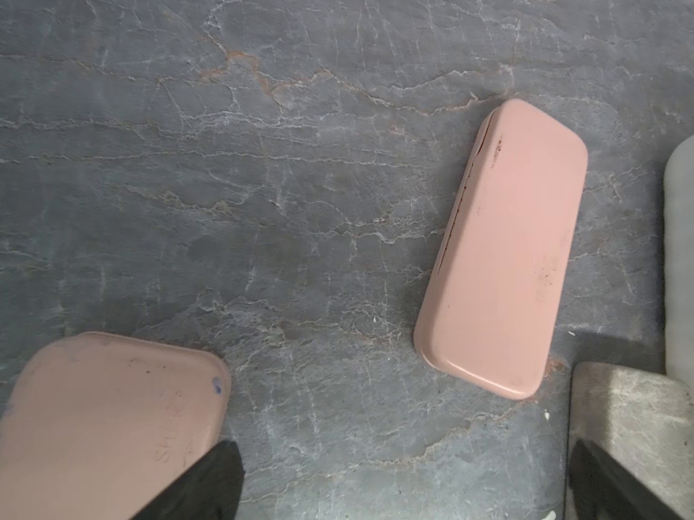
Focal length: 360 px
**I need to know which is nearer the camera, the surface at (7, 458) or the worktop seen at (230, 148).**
the surface at (7, 458)

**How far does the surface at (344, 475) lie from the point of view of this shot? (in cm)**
~18.8 cm

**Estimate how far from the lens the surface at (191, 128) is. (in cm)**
~20.3 cm

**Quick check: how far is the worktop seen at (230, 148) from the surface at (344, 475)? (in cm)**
~17.0 cm

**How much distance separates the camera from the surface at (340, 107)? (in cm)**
~21.8 cm

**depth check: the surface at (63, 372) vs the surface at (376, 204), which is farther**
the surface at (376, 204)

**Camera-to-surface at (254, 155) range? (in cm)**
~20.5 cm

